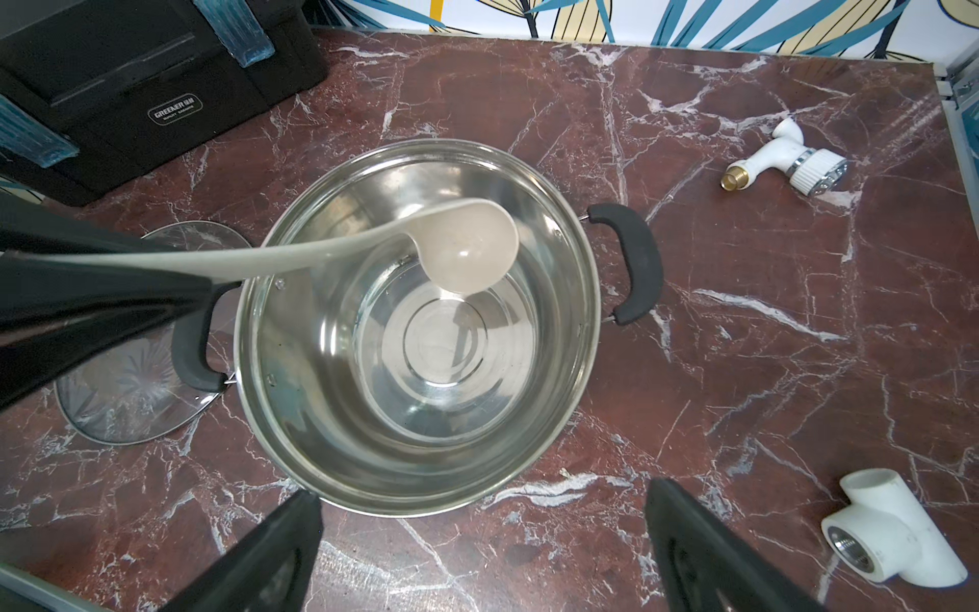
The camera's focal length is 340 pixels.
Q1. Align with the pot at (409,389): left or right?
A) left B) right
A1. A) left

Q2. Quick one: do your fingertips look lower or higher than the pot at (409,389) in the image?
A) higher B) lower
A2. B) lower

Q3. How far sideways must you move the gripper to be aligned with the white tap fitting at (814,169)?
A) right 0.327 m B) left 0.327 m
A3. A) right 0.327 m

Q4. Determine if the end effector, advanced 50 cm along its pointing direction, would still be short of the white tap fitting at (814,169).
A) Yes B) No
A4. B) No

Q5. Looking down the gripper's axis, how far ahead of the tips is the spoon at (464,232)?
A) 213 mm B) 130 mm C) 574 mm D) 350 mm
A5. A) 213 mm

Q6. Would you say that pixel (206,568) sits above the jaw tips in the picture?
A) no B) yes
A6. A) no

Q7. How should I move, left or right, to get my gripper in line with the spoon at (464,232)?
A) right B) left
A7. B) left

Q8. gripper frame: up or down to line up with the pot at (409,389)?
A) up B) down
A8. B) down

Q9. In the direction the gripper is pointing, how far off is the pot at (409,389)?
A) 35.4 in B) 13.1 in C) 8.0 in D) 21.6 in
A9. C) 8.0 in

